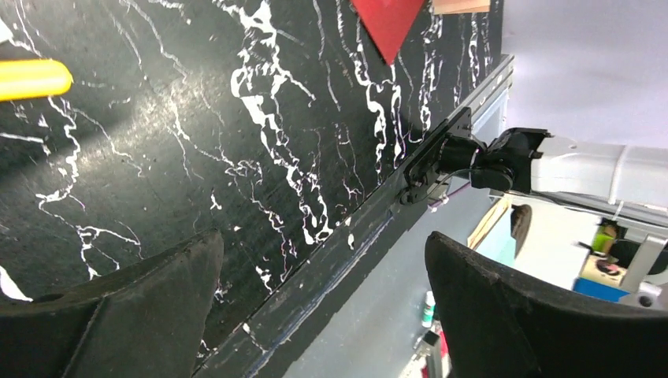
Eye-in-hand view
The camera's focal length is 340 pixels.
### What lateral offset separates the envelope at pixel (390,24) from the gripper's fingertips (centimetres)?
My estimate is 7.1 centimetres right.

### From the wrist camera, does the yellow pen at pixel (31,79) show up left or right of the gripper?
The answer is left.

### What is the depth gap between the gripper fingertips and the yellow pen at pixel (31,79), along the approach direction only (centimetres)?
About 6.7 centimetres, forward only.

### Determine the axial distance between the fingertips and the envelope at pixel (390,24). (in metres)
About 0.301 metres.

